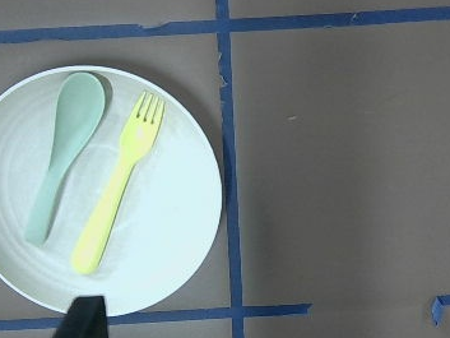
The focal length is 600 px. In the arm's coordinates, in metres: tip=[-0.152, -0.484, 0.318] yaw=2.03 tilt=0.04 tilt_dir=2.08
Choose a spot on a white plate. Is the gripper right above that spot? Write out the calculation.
White plate: at (165, 228)
Spot straight below the gripper: (251, 131)
Gap right in the picture: about -0.072 m
Gap up in the picture: about -0.079 m
Picture right, in the arm's axes = (cos(yaw), sin(yaw)) = (cos(2.03), sin(2.03)) = (-0.443, 0.896)
Picture up, in the arm's axes = (-sin(yaw), cos(yaw)) = (-0.896, -0.443)
Move = gap right * picture right + gap up * picture up = -0.072 * (-0.443, 0.896) + (-0.079) * (-0.896, -0.443) = (0.103, -0.030) m
Goal = tip + move = (-0.152, -0.484) + (0.103, -0.030) = (-0.049, -0.514) m
Distance to move = sqrt(0.103^2 + (-0.030)^2) = 0.107 m
Lined up (within 0.02 m)? 0.107 >= 0.02, so no
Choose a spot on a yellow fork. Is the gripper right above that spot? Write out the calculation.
Yellow fork: at (143, 126)
Spot straight below the gripper: (251, 131)
Gap right in the picture: about -0.083 m
Gap up in the picture: about 0.005 m
Picture right, in the arm's axes = (cos(yaw), sin(yaw)) = (cos(2.03), sin(2.03)) = (-0.443, 0.896)
Picture up, in the arm's axes = (-sin(yaw), cos(yaw)) = (-0.896, -0.443)
Move = gap right * picture right + gap up * picture up = -0.083 * (-0.443, 0.896) + 0.005 * (-0.896, -0.443) = (0.032, -0.077) m
Goal = tip + move = (-0.152, -0.484) + (0.032, -0.077) = (-0.120, -0.561) m
Distance to move = sqrt(0.032^2 + (-0.077)^2) = 0.083 m
Lined up (within 0.02 m)? 0.083 >= 0.02, so no
